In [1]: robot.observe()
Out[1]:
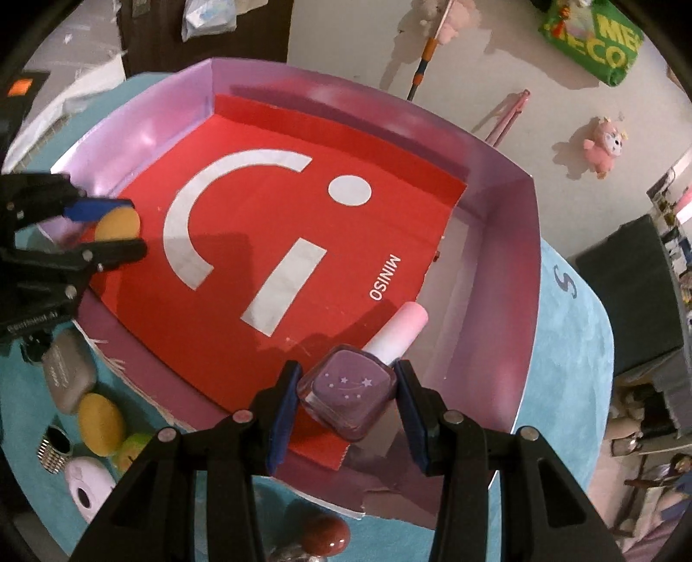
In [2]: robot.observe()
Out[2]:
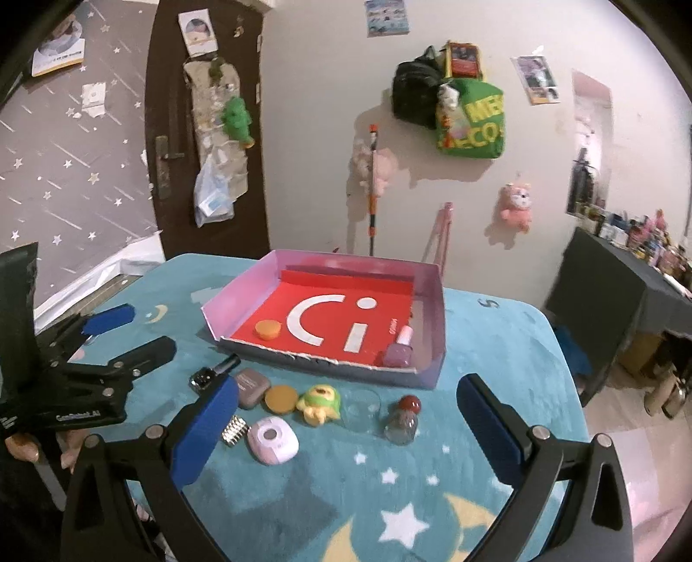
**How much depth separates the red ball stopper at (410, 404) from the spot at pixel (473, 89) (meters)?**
0.487 meters.

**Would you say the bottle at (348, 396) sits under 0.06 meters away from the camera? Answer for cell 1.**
No.

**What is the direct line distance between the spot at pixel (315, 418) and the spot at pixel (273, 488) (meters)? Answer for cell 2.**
0.084 meters.

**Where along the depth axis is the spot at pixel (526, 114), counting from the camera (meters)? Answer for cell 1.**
0.649 meters.

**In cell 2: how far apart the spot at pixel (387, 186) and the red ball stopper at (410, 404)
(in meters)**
1.161 meters.

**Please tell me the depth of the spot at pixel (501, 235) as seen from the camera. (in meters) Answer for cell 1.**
0.162 meters.

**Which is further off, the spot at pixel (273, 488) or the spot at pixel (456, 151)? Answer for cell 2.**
The spot at pixel (456, 151).

